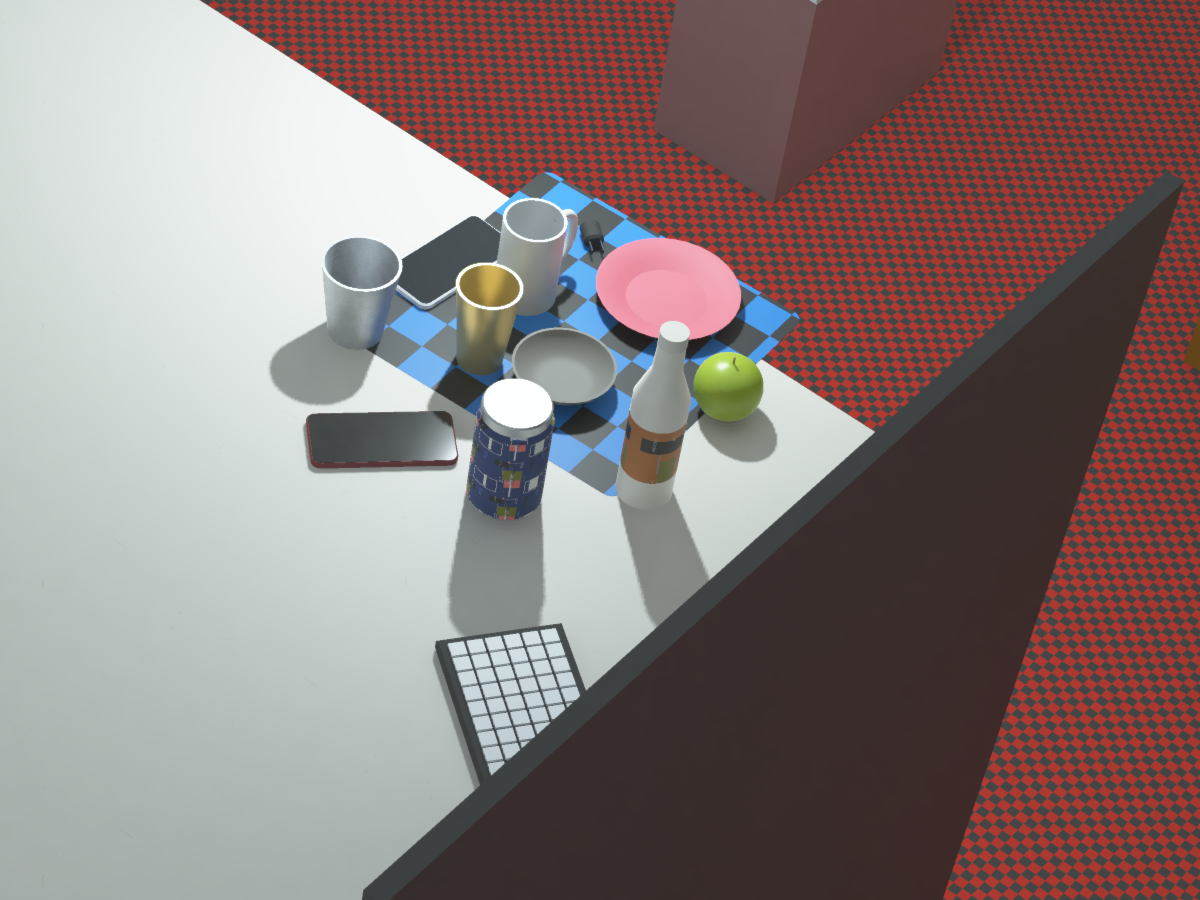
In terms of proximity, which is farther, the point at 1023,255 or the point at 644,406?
the point at 1023,255

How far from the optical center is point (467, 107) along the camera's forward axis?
5.060 meters

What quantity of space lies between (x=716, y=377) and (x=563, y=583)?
301mm

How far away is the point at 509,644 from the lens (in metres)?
3.286

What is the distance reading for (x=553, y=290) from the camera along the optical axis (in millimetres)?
3630

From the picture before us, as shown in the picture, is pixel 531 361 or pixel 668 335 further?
pixel 531 361

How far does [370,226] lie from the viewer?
3.703 meters

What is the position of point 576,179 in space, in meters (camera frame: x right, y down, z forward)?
(-0.035, -0.404, 4.978)

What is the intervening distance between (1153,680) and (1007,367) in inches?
60.25

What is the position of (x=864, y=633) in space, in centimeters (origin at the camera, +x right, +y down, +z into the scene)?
(24.5, 17.0, 308.4)

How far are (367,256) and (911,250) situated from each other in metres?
1.578

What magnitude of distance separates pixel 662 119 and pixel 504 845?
258.9cm

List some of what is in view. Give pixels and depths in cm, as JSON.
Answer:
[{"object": "mug", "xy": [536, 249], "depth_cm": 356.4}, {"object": "plate", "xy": [668, 287], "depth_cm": 368.8}]

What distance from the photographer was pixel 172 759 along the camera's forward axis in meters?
3.158

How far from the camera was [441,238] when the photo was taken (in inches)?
145.32

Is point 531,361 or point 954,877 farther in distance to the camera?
point 954,877

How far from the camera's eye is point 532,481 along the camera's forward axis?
11.109 ft

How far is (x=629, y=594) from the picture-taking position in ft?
11.071
